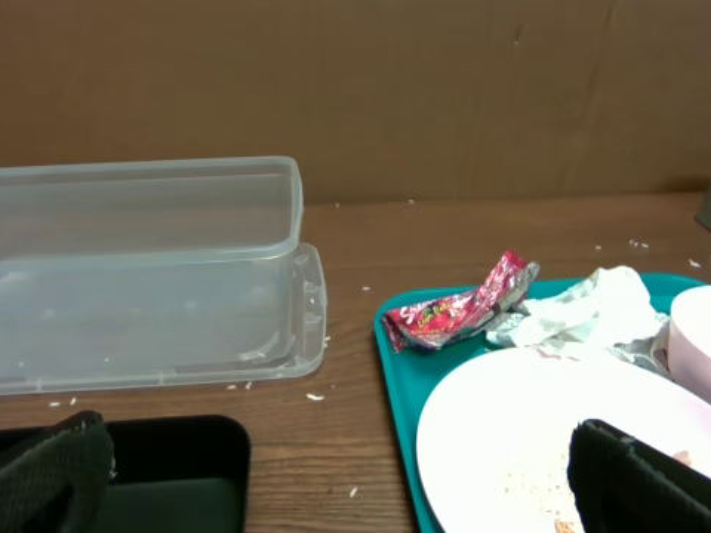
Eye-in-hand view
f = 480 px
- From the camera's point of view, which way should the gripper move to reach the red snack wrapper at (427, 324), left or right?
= right
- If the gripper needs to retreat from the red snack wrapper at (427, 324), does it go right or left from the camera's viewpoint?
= left
